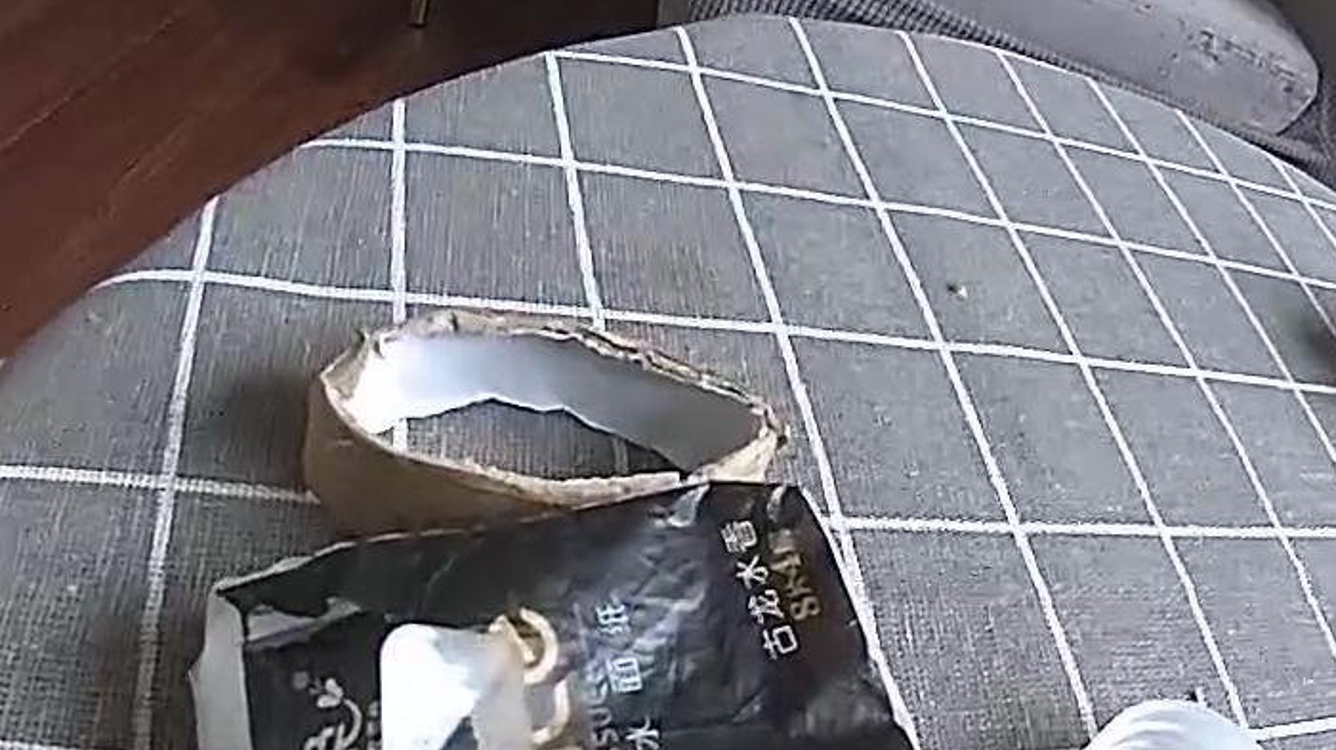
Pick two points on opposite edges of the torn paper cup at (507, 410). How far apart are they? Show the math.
Real size ~ 5.7 cm
Endpoints: (305, 441), (717, 379)
Size in the image = sqrt((717 - 305)**2 + (441 - 379)**2) = 417 px
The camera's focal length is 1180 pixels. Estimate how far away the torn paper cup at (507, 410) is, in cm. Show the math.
Depth = focal length * real size / size in the image = 1180 * 5.7 / 417 = 16.1 cm
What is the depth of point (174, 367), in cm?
16.9
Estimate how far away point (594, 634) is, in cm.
12.3
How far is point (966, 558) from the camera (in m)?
0.169
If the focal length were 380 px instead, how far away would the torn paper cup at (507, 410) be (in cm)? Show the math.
Depth = focal length * real size / size in the image = 380 * 5.7 / 417 = 5.2 cm
